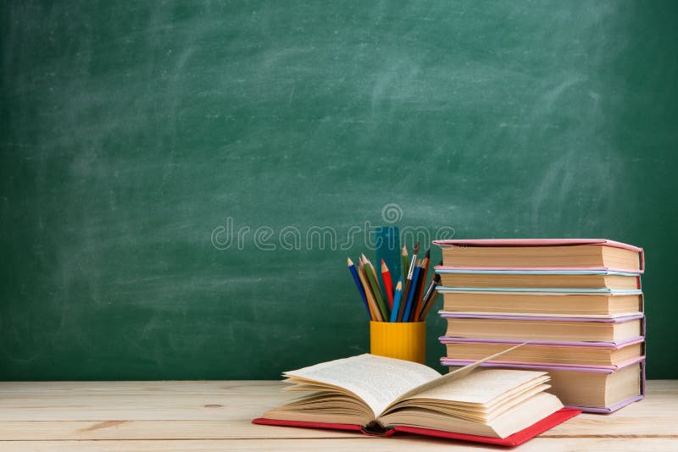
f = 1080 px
the open book at x=419, y=399 end-to-end length:
301 mm.
the red book cover at x=442, y=433 end-to-end length:
296 mm.
the closed book at x=541, y=254 end-to-end length:
216 mm.
the pink book cover at x=543, y=244 end-to-end length:
214 mm.
